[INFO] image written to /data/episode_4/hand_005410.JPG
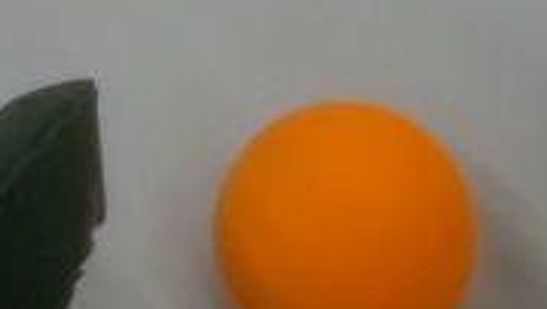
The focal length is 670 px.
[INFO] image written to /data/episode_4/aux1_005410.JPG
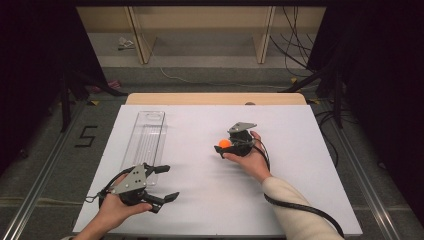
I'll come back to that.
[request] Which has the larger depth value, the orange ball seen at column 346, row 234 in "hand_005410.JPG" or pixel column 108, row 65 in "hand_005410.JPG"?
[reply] Pixel column 108, row 65 in "hand_005410.JPG".
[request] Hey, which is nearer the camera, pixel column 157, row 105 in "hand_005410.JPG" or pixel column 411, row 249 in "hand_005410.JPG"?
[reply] Pixel column 411, row 249 in "hand_005410.JPG".
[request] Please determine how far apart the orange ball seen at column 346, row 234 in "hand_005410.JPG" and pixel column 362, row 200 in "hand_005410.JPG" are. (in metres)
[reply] Approx. 0.005 meters.
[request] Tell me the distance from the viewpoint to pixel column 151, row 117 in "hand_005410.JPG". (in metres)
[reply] Approx. 0.145 meters.
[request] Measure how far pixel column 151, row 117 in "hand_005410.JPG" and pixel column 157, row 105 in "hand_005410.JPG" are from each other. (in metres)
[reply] Approx. 0.003 meters.
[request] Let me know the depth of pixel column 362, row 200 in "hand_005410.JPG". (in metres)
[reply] Approx. 0.092 meters.
